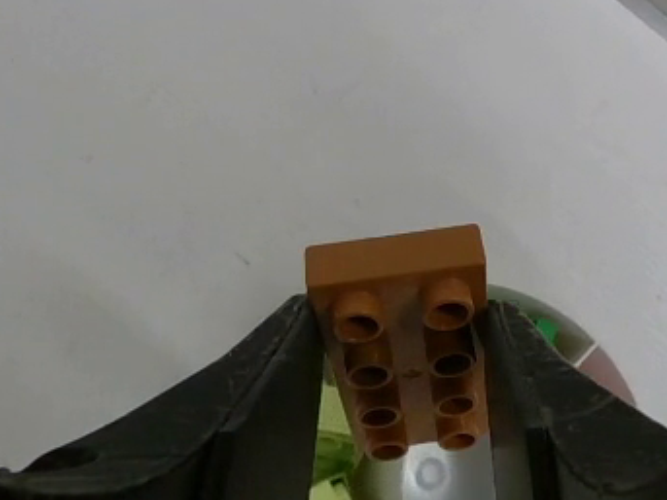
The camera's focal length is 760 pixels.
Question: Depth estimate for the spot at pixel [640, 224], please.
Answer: 40.9 cm

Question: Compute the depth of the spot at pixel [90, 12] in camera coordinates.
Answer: 40.9 cm

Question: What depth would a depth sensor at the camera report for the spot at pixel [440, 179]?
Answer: 40.4 cm

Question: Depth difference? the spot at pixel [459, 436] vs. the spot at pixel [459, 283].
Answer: 3.9 cm

